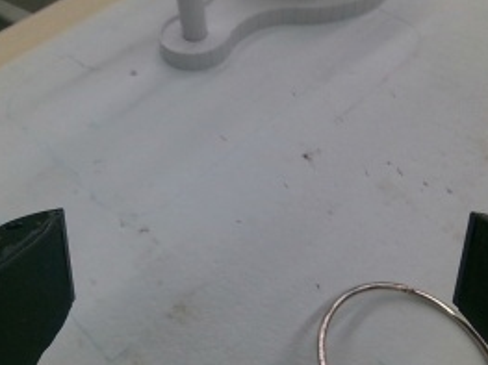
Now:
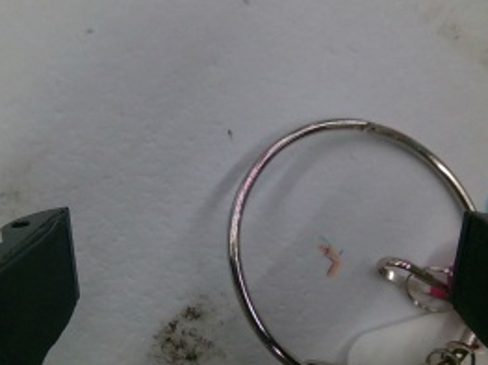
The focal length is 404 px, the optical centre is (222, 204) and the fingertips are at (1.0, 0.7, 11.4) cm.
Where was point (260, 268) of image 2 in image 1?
out of view
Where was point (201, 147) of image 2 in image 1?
[299, 292]
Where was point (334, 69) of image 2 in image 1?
[385, 253]
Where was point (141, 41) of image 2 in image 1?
[268, 229]
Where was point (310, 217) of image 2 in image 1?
[372, 347]
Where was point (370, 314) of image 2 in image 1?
out of view
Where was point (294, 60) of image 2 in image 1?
[359, 246]
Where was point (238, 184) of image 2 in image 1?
[322, 317]
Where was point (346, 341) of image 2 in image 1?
out of view
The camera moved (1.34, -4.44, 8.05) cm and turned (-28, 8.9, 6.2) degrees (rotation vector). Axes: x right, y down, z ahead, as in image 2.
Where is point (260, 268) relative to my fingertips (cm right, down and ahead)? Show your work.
Same point in image 1: out of view, so can't triangulate
Estimated depth ≈ 13.5 cm
Right of the camera = (x - centre x) * depth / focal length = (260 - 222) * 13.5 / 404 = 1.3 cm
Down from the camera = (y - centre y) * depth / focal length = (268 - 204) * 13.5 / 404 = 2.1 cm
Offset = (right, down, depth) - fingertips = (1.3, 2.1, 13.5) - (1.0, 0.7, 11.4) = (0.3, 1.4, 2.1) cm
Between the fingers? no
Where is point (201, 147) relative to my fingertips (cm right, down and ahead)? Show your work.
Same point in image 1: (299, 292)
Lens distortion: small
Corrected for the turn = (299, 292) rotated by (28, -8.9, -6.2) degrees = (233, 85)
Disparity in y = 85 - 147 = -62 px
Pixels from centre = 85 - 204 = -119 px
Depth = (focal length * move down - pixels from centre * move ahead) / disparity = (404 * (-4.44) - (-119) * 8.05) / (-62) = (-1793.76 - (-957.95)) / (-62) = -835.81 / (-62) = 13.5 cm
Right of the camera = (x - centre x) * depth / focal length = (201 - 222) * 13.5 / 404 = -0.7 cm
Down from the camera = (y - centre y) * depth / focal length = (147 - 204) * 13.5 / 404 = -1.9 cm
Offset = (right, down, depth) - fingertips = (-0.7, -1.9, 13.5) - (1.0, 0.7, 11.4) = (-1.7, -2.6, 2.1) cm
Between the fingers? no
